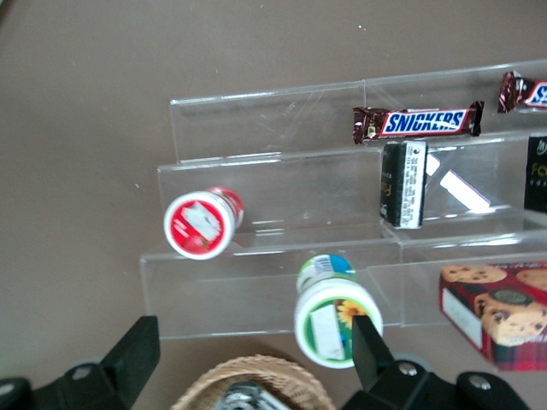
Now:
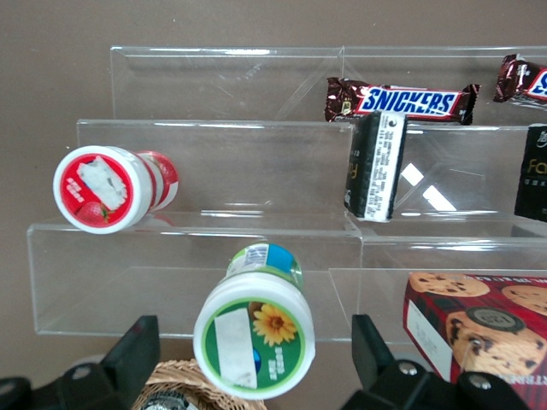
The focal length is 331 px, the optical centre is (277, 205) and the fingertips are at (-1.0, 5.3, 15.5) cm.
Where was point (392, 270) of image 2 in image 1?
[423, 263]
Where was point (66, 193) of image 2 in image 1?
[174, 231]
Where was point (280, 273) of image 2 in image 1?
[349, 277]
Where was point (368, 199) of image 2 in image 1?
[402, 212]
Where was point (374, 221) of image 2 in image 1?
[408, 228]
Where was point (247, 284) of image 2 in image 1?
[330, 288]
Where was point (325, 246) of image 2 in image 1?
[371, 252]
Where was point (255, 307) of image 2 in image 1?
[338, 303]
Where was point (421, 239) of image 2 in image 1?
[448, 239]
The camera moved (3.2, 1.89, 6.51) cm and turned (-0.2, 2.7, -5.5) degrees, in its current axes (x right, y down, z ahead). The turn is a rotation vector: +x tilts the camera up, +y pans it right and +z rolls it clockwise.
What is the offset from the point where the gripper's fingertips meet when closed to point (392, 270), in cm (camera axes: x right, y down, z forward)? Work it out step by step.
Match in image 1: (423, 263)
Lens distortion: small
With the camera's turn undone = (423, 263) rotated by (0.2, -2.7, 5.5) degrees = (399, 273)
Disparity in x = 399 − 392 = 7 px, too small to triangulate
Depth ≈ 22.9 cm
Right of the camera = (x − centre x) × depth ÷ focal length = (392 − 277) × 22.9 ÷ 331 = 8.0 cm
Down from the camera = (y − centre y) × depth ÷ focal length = (270 − 205) × 22.9 ÷ 331 = 4.5 cm
Offset = (right, down, depth) − fingertips = (8.0, 4.5, 22.9) − (-1.0, 5.3, 15.5) = (9.0, -0.8, 7.4) cm
Between the fingers? no
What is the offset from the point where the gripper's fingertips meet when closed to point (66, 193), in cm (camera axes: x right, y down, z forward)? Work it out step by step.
Match in image 1: (174, 231)
Lens distortion: small
With the camera's turn undone = (174, 231) rotated by (0.2, -2.7, 5.5) degrees = (155, 219)
Disparity in x = 155 − 66 = 89 px
Pixels from centre = 155 − 277 = -122 px
Depth = (focal length × move right − pixels from centre × move ahead) ÷ disparity = (331 × 3.2 − (-122) × 6.51) ÷ 89 = (1059.2 − (-794.22)) ÷ 89 = 1853.42 ÷ 89 = 20.8 cm
Right of the camera = (x − centre x) × depth ÷ focal length = (66 − 277) × 20.8 ÷ 331 = -13.3 cm
Down from the camera = (y − centre y) × depth ÷ focal length = (193 − 205) × 20.8 ÷ 331 = -0.8 cm
Offset = (right, down, depth) − fingertips = (-13.3, -0.8, 20.8) − (-1.0, 5.3, 15.5) = (-12.3, -6.1, 5.3) cm
Between the fingers? no
